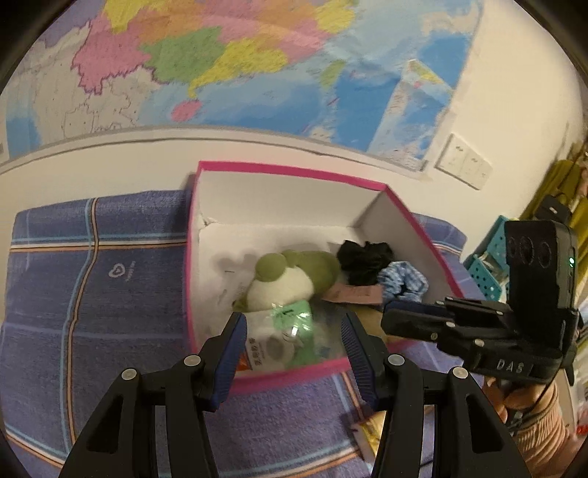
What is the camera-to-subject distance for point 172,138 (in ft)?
0.753

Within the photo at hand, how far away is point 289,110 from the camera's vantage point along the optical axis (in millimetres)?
246

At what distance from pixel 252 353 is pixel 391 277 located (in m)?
0.198

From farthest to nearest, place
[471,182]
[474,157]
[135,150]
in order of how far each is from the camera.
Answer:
[471,182] → [474,157] → [135,150]

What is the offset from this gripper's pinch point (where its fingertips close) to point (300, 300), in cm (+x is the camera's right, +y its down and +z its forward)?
(0.6, 0.5, 7.7)

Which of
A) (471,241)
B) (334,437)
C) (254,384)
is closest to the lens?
(254,384)

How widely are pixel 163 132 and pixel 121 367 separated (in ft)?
0.907

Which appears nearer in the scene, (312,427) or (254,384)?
(254,384)

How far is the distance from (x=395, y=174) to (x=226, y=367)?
16.33 inches

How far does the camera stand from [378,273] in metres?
0.295

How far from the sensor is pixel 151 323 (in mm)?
207

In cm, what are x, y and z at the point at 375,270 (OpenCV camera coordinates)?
(11.0, 1.6, 29.8)

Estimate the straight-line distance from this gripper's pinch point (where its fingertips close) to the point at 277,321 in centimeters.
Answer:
6.9

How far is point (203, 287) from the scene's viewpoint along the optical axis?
0.823 feet

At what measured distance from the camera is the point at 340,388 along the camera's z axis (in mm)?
219

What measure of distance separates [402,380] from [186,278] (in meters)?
0.142

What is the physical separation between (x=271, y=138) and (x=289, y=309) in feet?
0.723

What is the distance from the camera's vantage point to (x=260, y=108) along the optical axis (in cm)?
23.6

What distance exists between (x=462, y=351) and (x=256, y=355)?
0.161 metres

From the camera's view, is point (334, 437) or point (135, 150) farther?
point (135, 150)

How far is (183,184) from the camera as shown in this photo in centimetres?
28.2

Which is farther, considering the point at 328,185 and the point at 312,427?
the point at 328,185

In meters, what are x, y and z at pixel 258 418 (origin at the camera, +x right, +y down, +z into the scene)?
(-0.035, 0.154, 0.177)

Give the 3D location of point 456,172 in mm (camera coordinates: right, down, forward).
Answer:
(368, -195, 392)

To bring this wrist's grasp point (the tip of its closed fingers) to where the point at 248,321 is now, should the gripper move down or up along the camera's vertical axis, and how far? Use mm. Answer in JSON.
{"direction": "down", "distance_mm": 21}

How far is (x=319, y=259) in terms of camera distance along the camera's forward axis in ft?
0.828

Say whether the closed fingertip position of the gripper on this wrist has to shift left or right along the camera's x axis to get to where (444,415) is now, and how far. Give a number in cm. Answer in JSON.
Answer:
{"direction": "right", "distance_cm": 5.2}
